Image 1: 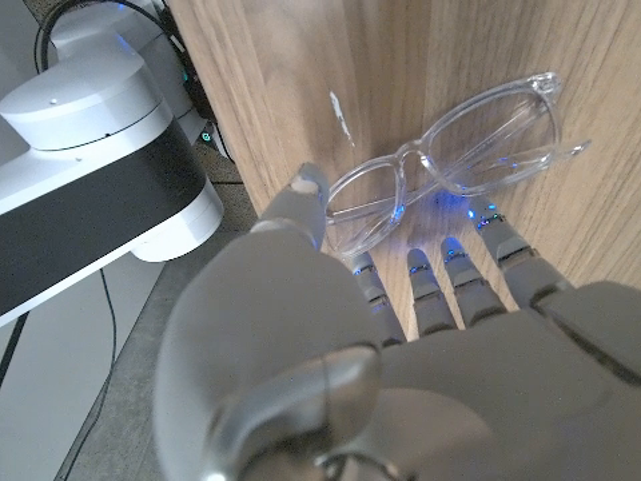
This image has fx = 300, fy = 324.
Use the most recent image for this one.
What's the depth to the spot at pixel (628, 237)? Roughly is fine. Somewhere near 182 mm.
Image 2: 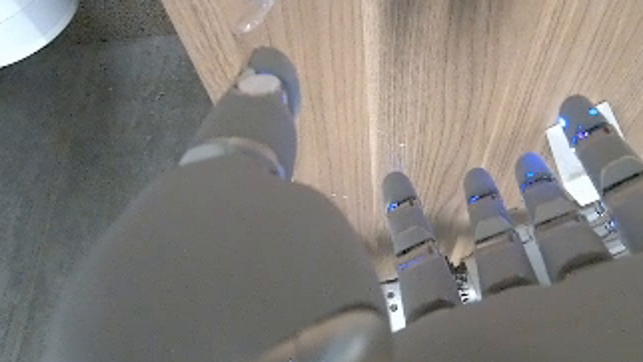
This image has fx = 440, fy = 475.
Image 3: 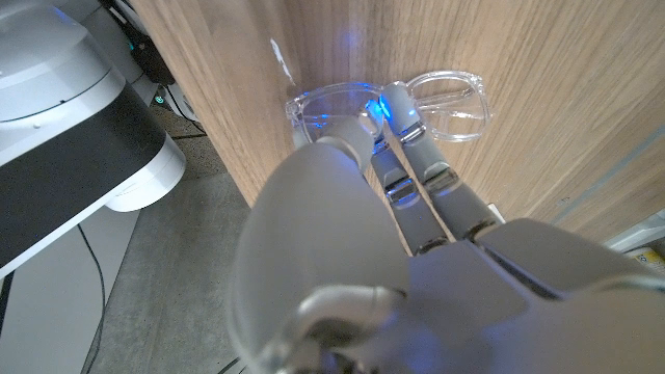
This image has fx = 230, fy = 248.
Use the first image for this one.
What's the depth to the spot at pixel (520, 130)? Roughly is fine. Estimated at 146 mm.
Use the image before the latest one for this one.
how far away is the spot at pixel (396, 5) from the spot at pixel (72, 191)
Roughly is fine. 1157 mm or so.
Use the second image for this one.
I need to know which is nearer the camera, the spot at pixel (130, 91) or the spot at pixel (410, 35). The spot at pixel (410, 35) is nearer.
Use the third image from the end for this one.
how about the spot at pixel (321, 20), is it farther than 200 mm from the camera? nope
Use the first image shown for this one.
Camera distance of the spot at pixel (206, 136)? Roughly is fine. Estimated at 963 mm.
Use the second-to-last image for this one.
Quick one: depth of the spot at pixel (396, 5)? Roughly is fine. The camera is 254 mm from the spot at pixel (396, 5).
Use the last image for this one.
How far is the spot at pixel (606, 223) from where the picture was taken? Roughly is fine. About 457 mm from the camera.
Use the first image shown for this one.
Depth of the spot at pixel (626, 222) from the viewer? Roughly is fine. Looks like 175 mm.
